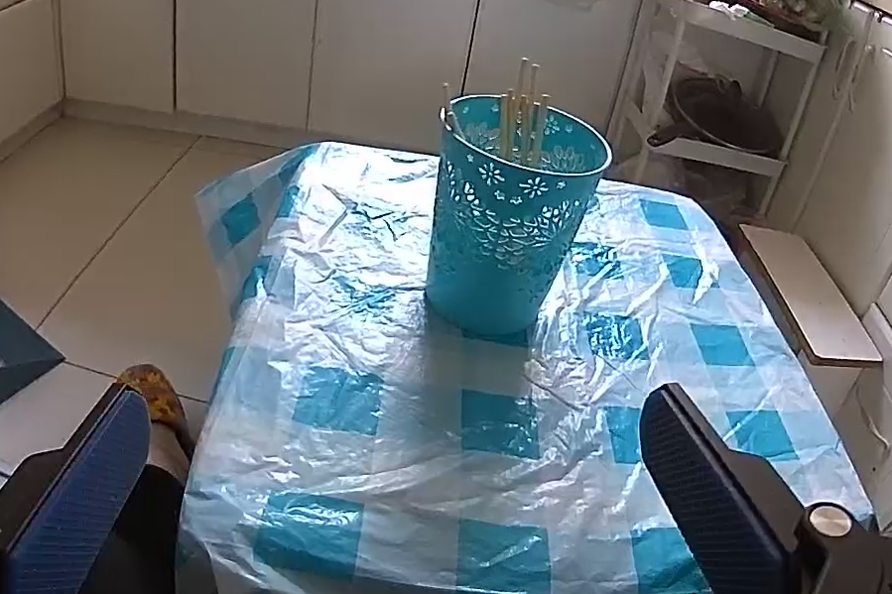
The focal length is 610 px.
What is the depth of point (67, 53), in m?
1.49
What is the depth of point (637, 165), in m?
1.22
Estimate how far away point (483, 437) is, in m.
0.39
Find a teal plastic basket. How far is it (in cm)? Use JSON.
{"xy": [507, 220], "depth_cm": 41.6}
